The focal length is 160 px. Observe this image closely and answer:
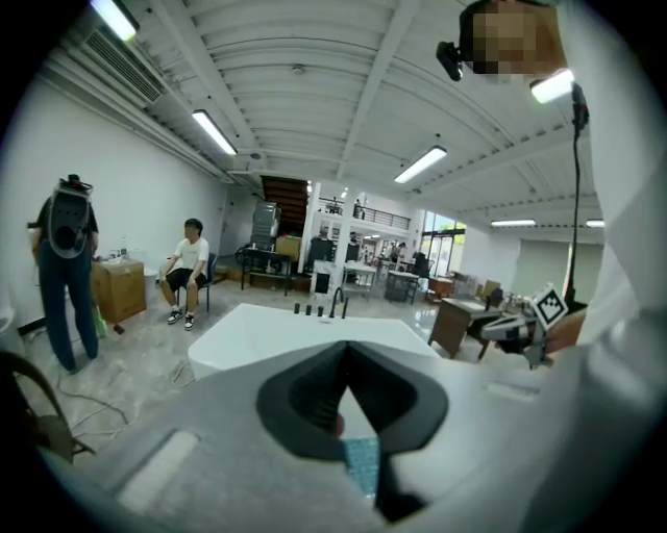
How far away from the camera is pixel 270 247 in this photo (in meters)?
3.424

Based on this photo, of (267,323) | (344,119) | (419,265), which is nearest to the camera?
(267,323)

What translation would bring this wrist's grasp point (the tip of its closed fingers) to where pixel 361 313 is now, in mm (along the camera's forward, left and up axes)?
(2868, -361, -901)

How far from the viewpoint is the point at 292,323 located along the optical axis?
1.134 m

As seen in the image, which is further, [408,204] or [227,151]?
[408,204]

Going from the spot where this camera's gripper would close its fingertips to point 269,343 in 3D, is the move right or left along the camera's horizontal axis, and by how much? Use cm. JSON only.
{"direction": "left", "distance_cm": 44.3}

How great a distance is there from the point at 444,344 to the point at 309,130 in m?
3.599

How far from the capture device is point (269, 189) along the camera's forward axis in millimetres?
4014

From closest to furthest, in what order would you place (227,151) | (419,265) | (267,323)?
(267,323)
(227,151)
(419,265)

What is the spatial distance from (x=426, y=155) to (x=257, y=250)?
131.07 inches

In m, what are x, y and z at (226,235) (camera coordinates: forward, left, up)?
(4.573, 3.901, 0.996)

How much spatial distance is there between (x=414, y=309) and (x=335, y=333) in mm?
3161

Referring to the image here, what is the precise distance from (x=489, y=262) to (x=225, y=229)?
29.990 ft

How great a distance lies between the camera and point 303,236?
12.610 feet

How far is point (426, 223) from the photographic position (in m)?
5.762

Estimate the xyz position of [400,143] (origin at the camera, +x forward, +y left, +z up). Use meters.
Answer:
(1.994, -0.905, 1.897)

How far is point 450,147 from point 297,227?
4.616 meters

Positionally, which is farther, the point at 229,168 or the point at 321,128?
the point at 229,168

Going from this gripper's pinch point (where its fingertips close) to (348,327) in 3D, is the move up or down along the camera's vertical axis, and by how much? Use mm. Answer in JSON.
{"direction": "down", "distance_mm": 459}

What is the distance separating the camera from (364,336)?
3.698ft

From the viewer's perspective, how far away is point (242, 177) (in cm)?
354.9

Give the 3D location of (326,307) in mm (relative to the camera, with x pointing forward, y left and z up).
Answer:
(2970, 298, -825)

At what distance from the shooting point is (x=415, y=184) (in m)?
3.289

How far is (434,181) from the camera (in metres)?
2.832

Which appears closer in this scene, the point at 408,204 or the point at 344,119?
the point at 344,119

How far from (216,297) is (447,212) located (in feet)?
20.272

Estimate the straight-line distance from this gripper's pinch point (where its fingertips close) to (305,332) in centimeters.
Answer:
106.2
